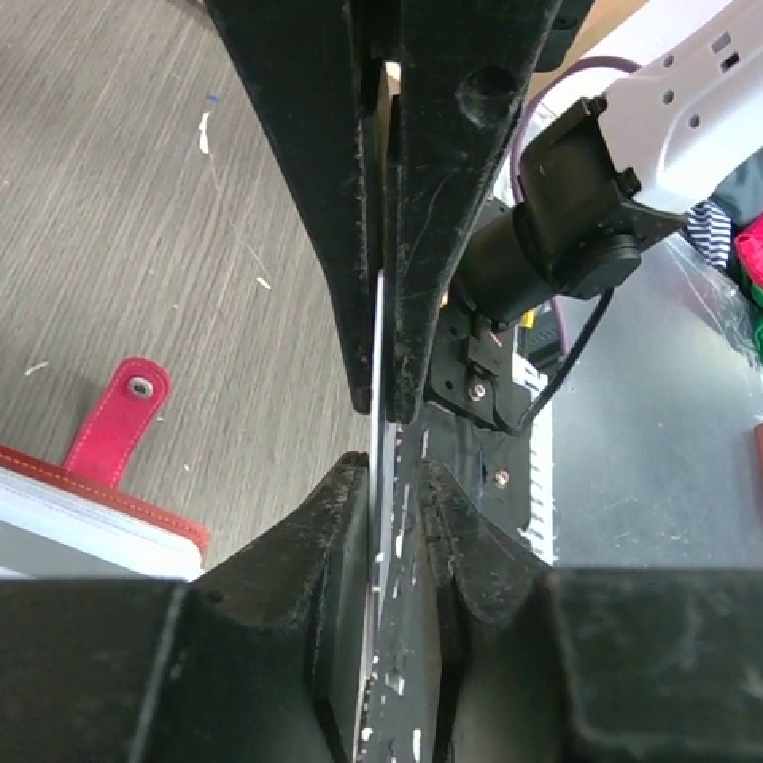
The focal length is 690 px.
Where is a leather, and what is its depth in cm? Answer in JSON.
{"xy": [113, 428], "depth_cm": 26.7}
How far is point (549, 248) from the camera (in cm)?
37.6
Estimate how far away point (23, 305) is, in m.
0.270
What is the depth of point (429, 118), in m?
0.099
